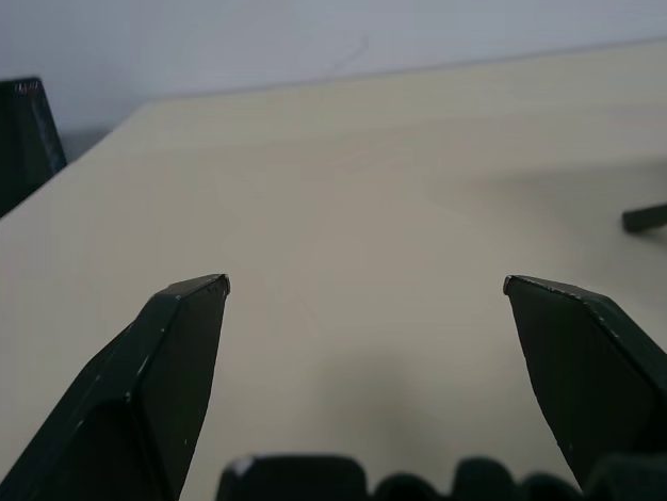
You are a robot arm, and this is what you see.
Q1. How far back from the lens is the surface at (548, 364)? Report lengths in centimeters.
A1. It's about 8.4 centimeters away.

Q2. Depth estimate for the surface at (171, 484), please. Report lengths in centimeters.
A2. About 6.7 centimeters from the camera.

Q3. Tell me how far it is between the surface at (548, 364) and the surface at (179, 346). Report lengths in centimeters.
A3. 7.1 centimeters or so.

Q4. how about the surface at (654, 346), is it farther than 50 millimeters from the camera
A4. yes

